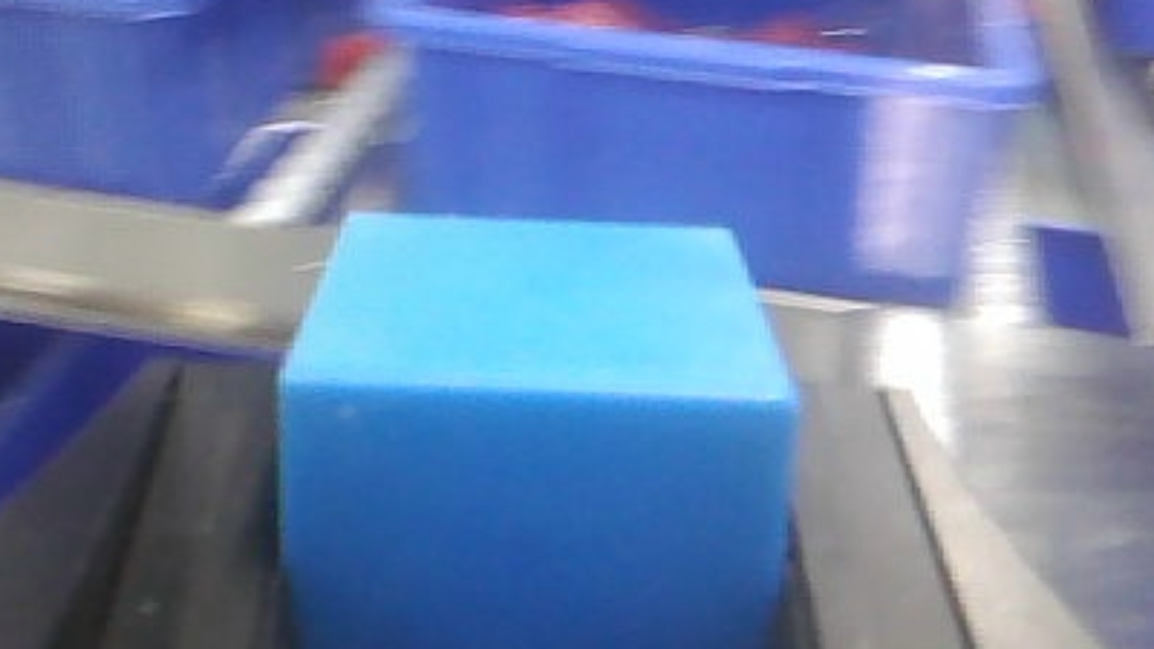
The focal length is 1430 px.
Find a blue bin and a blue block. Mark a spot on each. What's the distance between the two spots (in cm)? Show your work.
Blue bin: pixel (846, 162), depth ≈ 73.8 cm
Blue block: pixel (538, 428), depth ≈ 9.2 cm
Difference in the image plane ≈ 18.3 cm
Depth difference = 73.8 − 9.2 = 64.6 cm
Distance = √(difference in the image plane² + depth difference²) = √(18.3² + 64.6²) = 67.1 cm
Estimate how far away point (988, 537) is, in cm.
10.0
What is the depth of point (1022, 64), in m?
0.723
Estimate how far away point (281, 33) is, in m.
1.036
